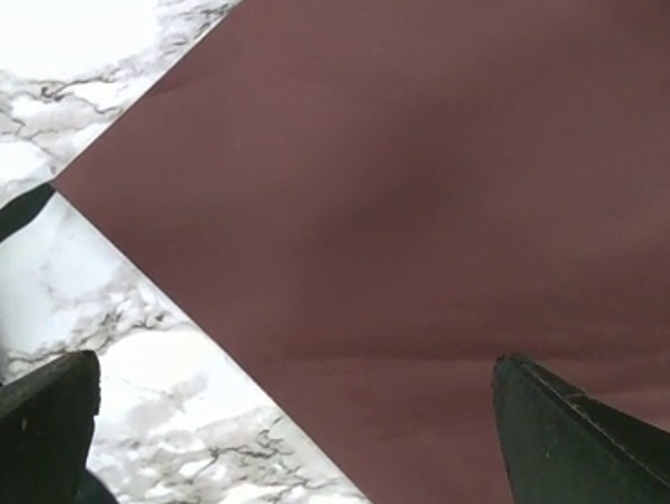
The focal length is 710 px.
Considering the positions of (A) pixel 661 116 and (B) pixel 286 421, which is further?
(B) pixel 286 421

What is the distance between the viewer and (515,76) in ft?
0.91

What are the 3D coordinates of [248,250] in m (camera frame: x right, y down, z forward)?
(-0.035, -0.001, 0.289)

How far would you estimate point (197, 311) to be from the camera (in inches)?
11.49

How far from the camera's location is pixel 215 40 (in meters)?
0.28

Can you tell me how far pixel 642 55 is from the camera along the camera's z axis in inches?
10.74

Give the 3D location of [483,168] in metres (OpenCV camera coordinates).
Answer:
(0.058, -0.033, 0.282)

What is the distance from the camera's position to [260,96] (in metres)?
0.28

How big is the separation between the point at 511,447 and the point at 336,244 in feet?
0.53

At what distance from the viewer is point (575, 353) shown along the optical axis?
0.29 metres

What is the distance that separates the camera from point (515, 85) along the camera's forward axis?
0.28 metres

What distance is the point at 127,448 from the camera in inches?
12.30

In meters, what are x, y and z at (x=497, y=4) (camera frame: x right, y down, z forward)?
(0.061, -0.093, 0.271)

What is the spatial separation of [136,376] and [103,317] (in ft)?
0.10

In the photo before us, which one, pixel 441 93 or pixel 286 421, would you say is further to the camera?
pixel 286 421

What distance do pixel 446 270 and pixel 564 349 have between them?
0.06m

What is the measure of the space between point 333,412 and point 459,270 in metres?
0.08

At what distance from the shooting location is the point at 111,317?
301 millimetres

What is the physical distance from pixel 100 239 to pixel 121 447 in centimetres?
9.4

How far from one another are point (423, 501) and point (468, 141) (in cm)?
15.6

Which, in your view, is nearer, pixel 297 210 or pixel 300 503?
pixel 297 210
